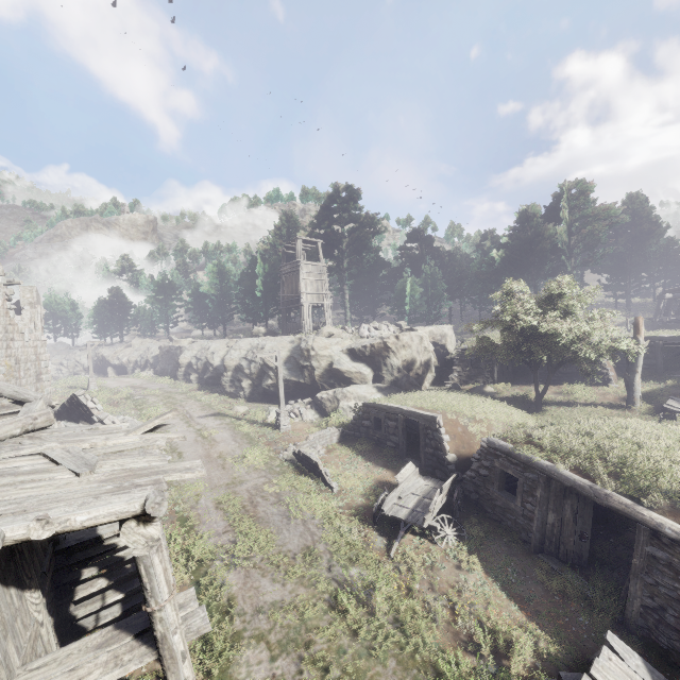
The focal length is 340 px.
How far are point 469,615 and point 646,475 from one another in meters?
5.72

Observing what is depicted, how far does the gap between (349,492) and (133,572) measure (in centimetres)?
768

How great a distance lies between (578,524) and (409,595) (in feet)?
17.4

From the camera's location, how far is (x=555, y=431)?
1161cm

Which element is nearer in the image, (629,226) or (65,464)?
(65,464)

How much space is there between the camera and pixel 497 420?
51.8 ft

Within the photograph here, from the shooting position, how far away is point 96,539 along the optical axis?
876cm

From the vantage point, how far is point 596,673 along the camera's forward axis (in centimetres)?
641

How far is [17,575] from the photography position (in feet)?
20.1

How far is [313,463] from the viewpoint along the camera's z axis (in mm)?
15008

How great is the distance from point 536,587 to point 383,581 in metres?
4.25

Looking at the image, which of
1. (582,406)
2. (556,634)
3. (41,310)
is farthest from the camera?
(41,310)

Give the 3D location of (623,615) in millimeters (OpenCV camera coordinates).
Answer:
(6851, 6671, 8227)

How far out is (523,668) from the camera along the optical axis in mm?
7293

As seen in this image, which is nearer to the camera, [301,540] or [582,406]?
[301,540]

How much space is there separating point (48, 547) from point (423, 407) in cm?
1365

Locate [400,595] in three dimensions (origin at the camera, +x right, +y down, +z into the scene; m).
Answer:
(1.60, 6.80, 9.05)

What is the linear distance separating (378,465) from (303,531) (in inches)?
217

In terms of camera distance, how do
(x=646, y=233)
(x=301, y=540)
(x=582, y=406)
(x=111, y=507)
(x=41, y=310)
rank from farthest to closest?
1. (x=646, y=233)
2. (x=41, y=310)
3. (x=582, y=406)
4. (x=301, y=540)
5. (x=111, y=507)

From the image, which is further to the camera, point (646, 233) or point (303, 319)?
point (646, 233)

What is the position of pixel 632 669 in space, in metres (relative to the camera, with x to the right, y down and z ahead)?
(5.59, 6.30, 6.49)

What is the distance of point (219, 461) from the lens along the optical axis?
645 inches

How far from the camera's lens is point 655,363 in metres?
21.3
